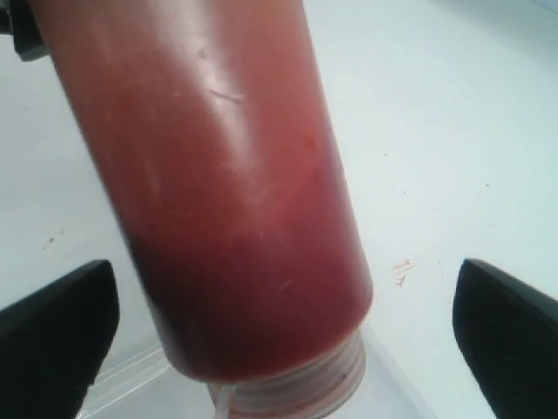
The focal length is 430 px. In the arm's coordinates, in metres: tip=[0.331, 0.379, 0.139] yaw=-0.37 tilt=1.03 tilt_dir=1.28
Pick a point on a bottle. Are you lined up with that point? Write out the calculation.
Bottle: at (227, 192)
Spot straight below the gripper: (284, 312)
Gap right in the picture ~ -0.007 m
Gap up in the picture ~ 0.007 m
Picture right, in the arm's axes = (cos(yaw), sin(yaw)) = (cos(-0.37), sin(-0.37)) = (0.932, -0.362)
Picture up, in the arm's axes = (-sin(yaw), cos(yaw)) = (0.362, 0.932)
Move = gap right * picture right + gap up * picture up = -0.007 * (0.932, -0.362) + 0.007 * (0.362, 0.932) = (-0.004, 0.009) m
Target = tip + move = (0.331, 0.379) + (-0.004, 0.009) = (0.327, 0.388) m
Length of the move = sqrt((-0.004)**2 + 0.009**2) = 0.010 m
Lined up (within 0.02 m)? 0.010 < 0.02, so yes
